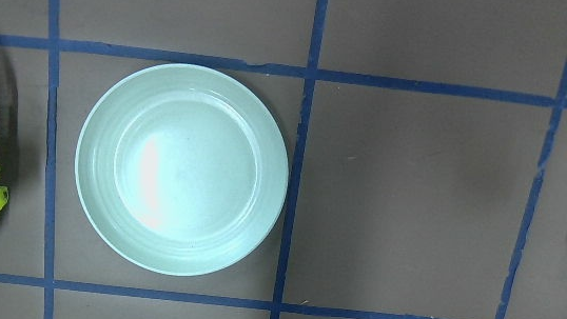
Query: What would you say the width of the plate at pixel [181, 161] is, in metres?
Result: approximately 0.195 metres
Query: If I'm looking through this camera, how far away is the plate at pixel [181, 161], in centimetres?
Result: approximately 46.9 centimetres
